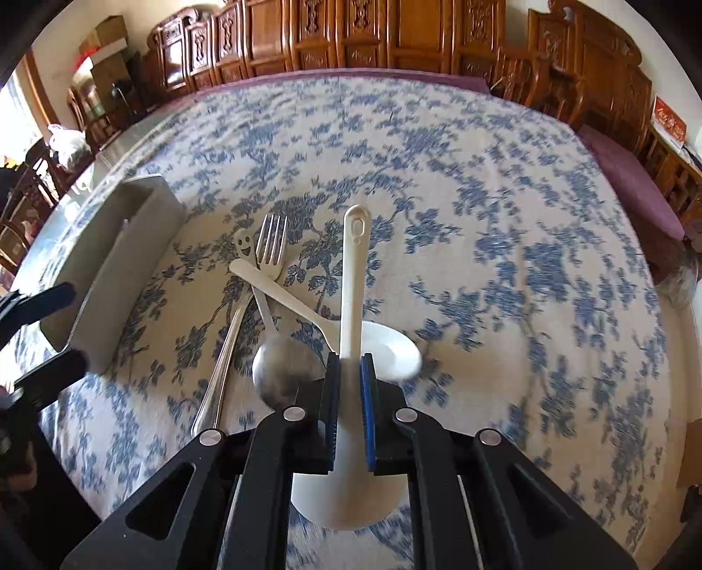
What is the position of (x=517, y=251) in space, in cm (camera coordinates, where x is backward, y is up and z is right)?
(-19.5, 3.7, 14.1)

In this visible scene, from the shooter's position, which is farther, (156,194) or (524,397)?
(156,194)

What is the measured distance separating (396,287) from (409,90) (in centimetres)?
43.9

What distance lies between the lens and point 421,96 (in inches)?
14.61

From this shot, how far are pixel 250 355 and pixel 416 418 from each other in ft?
0.42

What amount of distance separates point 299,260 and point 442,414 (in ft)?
0.48

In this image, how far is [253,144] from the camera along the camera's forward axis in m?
0.31

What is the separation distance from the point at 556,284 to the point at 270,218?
25.7cm

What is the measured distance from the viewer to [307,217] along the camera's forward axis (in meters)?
0.23

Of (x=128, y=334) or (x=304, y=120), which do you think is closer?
(x=128, y=334)

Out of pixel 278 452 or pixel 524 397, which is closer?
pixel 278 452

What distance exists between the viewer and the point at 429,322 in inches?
6.80

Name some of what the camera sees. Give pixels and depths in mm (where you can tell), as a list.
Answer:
- metal spoon (281, 368): 159 mm
- white soup spoon (352, 281)
- metal fork (271, 246): 213 mm

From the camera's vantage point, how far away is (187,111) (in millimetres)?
485

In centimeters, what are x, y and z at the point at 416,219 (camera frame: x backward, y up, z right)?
(-21.8, 6.5, 5.7)

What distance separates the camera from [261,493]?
0.153 ft

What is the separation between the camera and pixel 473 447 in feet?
0.21

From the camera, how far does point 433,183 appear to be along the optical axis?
0.24 m
